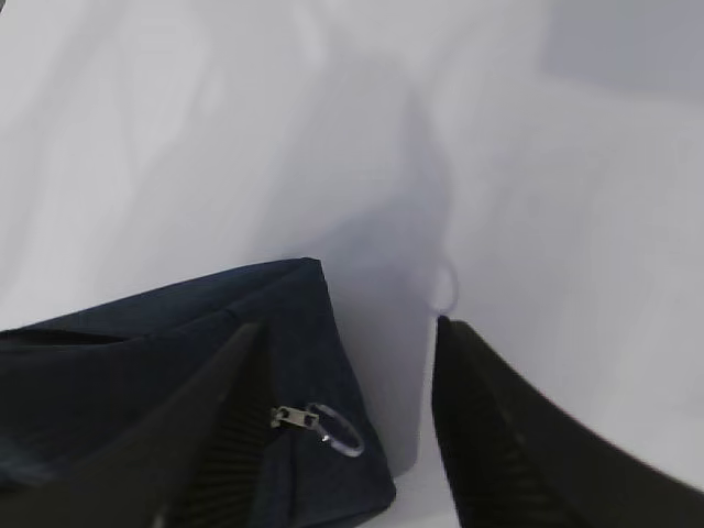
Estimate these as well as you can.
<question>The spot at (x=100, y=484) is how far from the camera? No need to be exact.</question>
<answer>6 cm.</answer>
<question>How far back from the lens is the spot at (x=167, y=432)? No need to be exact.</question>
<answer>8 cm.</answer>
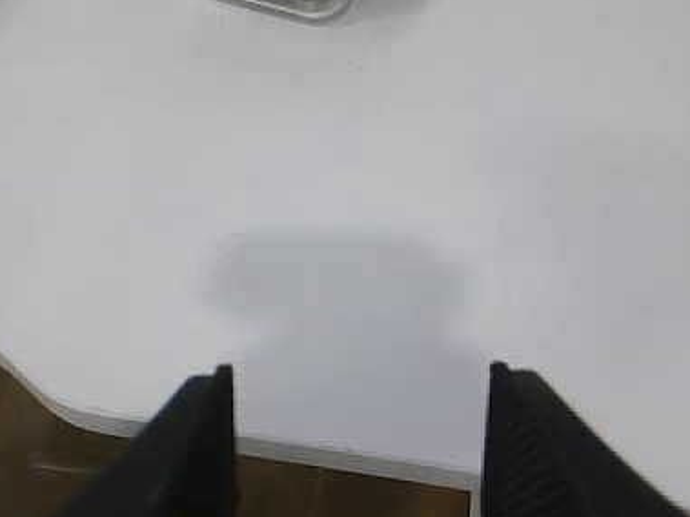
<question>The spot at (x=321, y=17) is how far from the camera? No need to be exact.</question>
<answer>46 cm.</answer>
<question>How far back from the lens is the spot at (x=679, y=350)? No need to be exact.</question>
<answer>36 cm.</answer>
